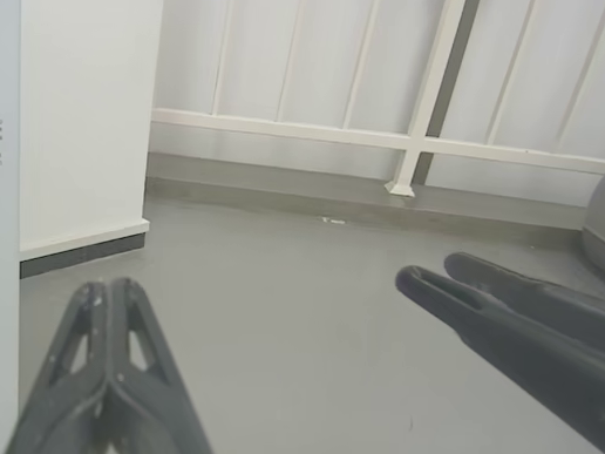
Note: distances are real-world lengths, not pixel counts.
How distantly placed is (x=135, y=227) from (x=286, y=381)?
1.870 ft

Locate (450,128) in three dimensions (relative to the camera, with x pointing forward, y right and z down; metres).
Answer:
(2.119, 0.459, -0.317)

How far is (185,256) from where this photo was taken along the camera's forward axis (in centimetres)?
143.3

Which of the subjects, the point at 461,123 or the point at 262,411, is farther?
the point at 461,123

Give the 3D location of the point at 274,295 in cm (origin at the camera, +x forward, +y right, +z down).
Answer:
(134.4, -6.3, 15.6)

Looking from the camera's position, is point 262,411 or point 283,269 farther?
point 283,269

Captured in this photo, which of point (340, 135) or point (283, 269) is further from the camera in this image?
point (340, 135)

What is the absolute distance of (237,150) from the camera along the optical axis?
83.55 inches

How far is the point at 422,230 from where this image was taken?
1953mm

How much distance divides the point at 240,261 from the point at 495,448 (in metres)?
0.69

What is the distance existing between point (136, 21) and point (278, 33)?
828mm

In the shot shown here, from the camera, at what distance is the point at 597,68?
2.04 m

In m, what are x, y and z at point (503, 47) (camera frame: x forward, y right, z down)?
(2.008, 0.579, -0.537)

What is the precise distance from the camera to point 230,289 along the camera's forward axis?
4.364 ft

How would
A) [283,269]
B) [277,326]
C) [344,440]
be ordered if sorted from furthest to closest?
[283,269] > [277,326] > [344,440]

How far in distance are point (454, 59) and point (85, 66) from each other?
1268 mm

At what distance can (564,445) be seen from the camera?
107.8cm

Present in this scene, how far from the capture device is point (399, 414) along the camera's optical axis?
1.05 metres

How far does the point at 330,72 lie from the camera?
2015 mm

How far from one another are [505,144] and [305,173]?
629mm

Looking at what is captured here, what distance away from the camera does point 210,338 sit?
3.692 ft

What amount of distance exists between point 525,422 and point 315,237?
0.76 meters

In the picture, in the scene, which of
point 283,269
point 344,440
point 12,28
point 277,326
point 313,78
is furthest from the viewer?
point 313,78
